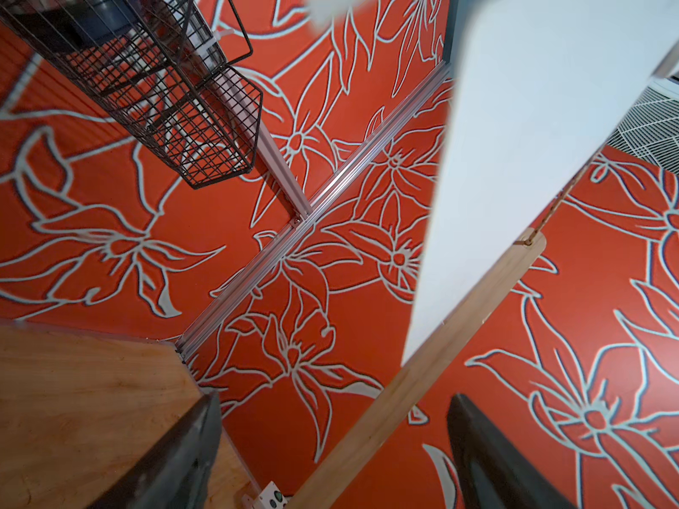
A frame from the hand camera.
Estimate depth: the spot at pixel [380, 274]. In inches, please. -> About 25.1 inches.
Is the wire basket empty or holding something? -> Holding something
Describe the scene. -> The view is tilted and shows red panels covered in pale, line-drawn flowers, with metal trim along their joins. A black wire basket holding some items is at the upper left, and a long wooden bar and a white panel cross the middle and right. A wooden surface is at the lower left, and two dark gripper fingers show at the bottom edge.
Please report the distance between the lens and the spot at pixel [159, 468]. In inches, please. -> About 2.6 inches.
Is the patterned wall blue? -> No, it is red with pale flowers.
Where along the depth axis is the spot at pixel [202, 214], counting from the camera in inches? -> About 19.6 inches.
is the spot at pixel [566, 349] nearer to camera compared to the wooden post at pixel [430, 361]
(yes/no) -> No.
